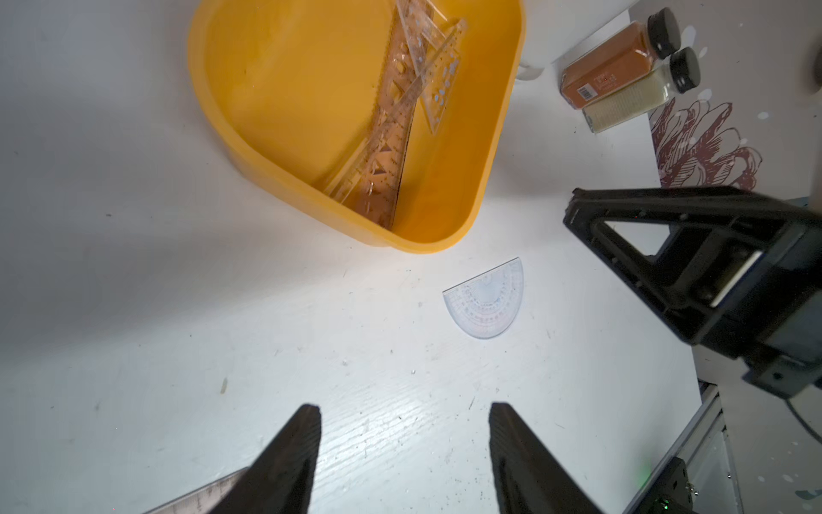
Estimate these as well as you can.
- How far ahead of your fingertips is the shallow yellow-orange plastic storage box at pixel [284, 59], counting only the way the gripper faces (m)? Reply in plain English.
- Looks like 0.167 m.
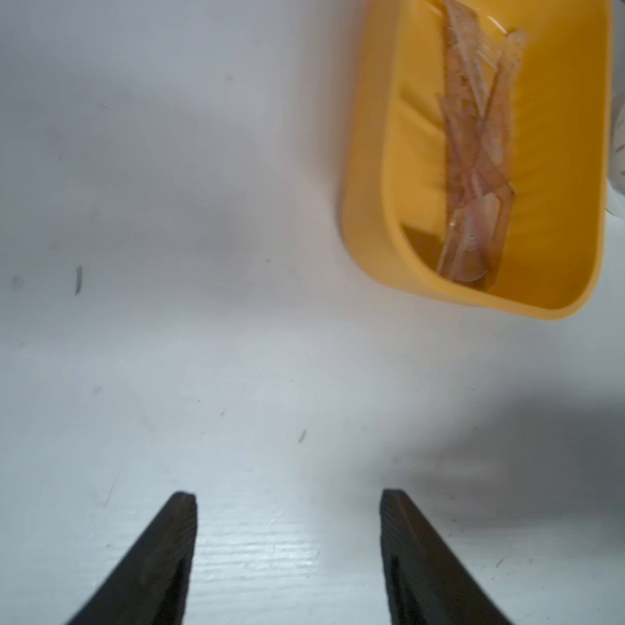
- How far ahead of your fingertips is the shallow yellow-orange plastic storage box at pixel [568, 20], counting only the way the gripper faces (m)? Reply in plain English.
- Looks like 0.252 m.
